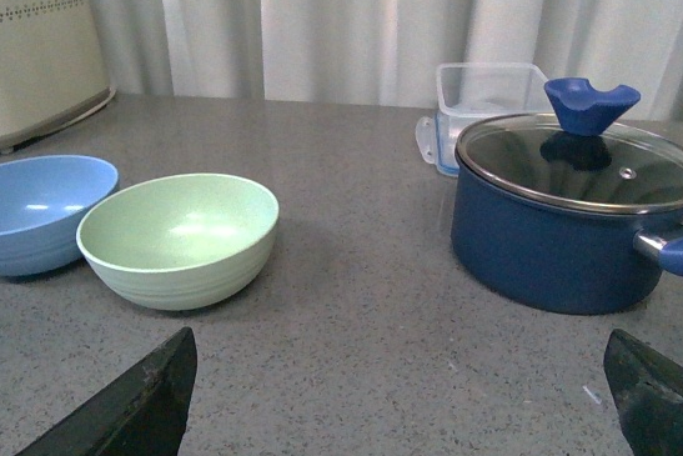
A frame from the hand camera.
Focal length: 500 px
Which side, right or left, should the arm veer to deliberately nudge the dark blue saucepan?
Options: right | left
right
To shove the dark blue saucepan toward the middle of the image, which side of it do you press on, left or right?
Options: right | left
right
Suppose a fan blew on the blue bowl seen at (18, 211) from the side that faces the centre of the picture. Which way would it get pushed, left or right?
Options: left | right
left
